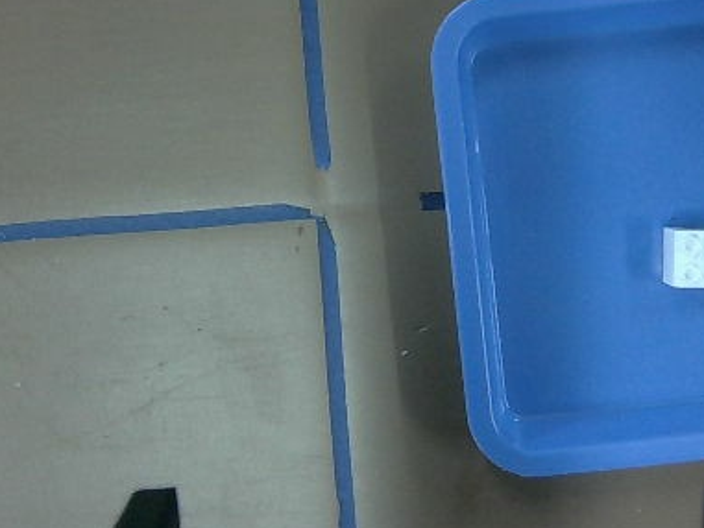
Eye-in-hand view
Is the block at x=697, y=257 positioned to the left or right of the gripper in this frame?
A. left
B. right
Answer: B
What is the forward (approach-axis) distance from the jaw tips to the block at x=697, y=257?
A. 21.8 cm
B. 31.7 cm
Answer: B
